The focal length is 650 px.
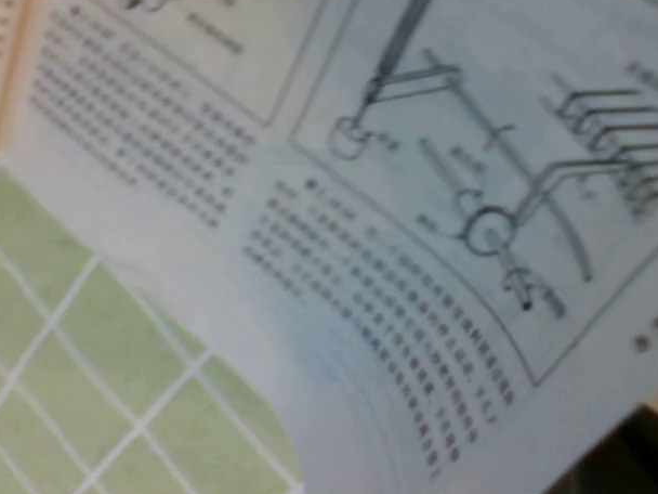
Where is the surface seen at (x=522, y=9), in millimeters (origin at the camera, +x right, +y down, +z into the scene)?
(35, -43, 121)

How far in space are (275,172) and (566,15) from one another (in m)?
0.069

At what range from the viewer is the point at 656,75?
0.114 metres

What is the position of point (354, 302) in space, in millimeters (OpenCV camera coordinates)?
(6, 13, 151)

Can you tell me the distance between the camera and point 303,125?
0.481 ft

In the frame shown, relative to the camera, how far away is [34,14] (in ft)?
0.574

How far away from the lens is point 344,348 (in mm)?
154

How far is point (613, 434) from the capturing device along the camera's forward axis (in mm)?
99

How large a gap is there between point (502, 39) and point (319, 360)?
82 millimetres

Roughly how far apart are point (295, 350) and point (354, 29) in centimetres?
7.6

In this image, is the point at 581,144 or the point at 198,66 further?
the point at 198,66

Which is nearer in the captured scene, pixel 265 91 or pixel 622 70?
pixel 622 70

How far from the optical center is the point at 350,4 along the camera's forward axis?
0.444 feet

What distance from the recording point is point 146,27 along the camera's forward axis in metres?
0.159

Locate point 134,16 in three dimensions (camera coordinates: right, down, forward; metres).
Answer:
(-0.047, -0.055, 0.160)

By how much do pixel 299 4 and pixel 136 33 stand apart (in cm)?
4.5

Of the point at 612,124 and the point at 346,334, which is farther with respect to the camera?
the point at 346,334

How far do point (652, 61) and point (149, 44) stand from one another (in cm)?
11.0

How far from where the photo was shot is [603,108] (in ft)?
0.390

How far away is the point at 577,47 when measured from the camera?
0.389 ft

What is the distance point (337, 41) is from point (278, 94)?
1.8 centimetres
